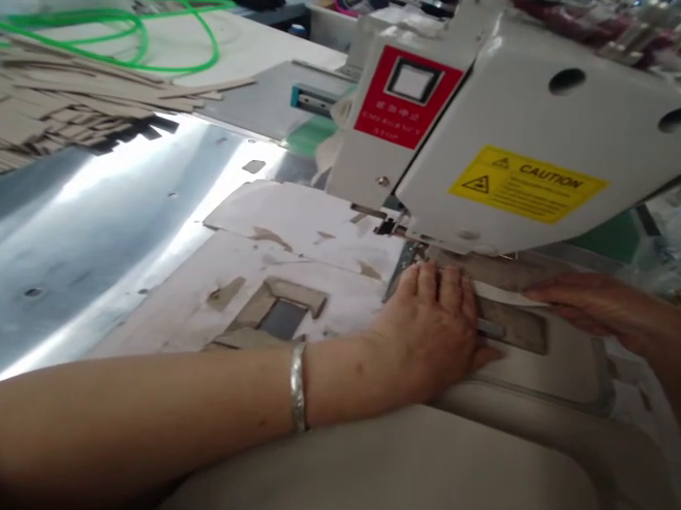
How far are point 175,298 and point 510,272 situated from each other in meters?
0.323

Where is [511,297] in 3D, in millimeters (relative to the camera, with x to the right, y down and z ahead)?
(169, 55, 325)

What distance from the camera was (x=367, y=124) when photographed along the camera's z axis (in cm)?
15.9

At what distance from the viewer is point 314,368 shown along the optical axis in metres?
0.202

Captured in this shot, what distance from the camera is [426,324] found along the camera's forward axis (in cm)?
24.3

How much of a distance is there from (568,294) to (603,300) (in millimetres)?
32

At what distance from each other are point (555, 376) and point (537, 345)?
0.032 meters

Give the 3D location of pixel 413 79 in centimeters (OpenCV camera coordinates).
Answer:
(3.2, -10.0, 12.8)

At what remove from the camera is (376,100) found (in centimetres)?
14.5

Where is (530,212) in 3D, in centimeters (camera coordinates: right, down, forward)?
(10.4, -3.1, 17.1)

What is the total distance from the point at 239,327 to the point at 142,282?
9.4 cm

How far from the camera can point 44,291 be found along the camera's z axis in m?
0.265

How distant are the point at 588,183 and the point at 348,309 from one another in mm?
218

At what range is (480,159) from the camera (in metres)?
0.151

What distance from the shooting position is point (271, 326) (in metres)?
0.281

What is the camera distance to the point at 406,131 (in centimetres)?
15.5

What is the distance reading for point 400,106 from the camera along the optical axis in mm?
144
